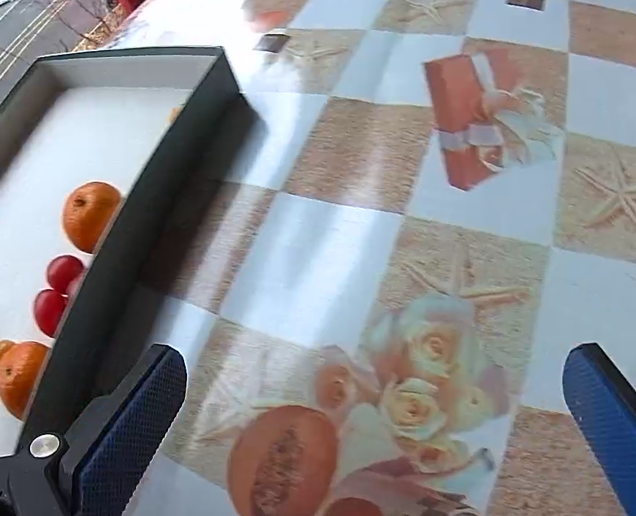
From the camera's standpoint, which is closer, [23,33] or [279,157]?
[279,157]

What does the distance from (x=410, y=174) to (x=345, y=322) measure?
75 mm

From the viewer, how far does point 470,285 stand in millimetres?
167

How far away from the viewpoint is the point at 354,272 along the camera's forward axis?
0.603ft

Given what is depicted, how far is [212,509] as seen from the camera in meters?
0.153

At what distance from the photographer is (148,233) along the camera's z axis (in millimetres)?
215

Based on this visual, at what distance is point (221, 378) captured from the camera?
178 millimetres

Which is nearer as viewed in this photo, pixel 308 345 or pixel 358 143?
pixel 308 345

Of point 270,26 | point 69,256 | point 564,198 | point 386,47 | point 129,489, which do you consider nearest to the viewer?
point 129,489

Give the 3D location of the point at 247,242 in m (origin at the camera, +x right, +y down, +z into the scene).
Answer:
(-0.033, -0.007, 0.206)

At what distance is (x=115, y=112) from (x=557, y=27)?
30.1 centimetres

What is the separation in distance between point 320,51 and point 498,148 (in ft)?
0.438

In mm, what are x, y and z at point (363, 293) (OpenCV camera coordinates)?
(18, 14, 179)

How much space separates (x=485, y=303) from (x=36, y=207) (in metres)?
0.274

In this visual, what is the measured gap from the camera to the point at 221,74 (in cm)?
23.7

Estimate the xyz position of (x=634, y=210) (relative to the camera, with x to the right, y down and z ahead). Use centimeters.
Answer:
(13.7, -1.8, 15.9)

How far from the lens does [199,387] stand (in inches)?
7.03

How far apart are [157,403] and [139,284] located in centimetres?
12.7

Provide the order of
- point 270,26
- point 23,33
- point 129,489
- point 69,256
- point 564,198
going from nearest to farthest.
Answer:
point 129,489, point 564,198, point 69,256, point 270,26, point 23,33

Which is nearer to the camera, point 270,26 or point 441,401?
point 441,401

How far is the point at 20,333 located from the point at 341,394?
0.185 m

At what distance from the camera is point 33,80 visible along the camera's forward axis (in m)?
0.303

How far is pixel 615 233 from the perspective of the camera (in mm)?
158
